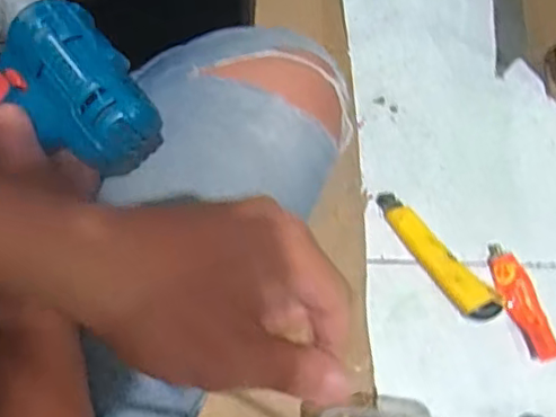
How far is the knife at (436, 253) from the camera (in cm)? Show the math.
Opposite edges: (375, 200), (494, 318)
Physical size across the view ≈ 16.5 cm
Apparent size = sqrt((494 - 375)^2 + (318 - 200)^2) = 168 px
Focal length ≈ 670 px
Distance = focal length * physical size / apparent size = 670 * 16.5 / 168 = 65.8 cm
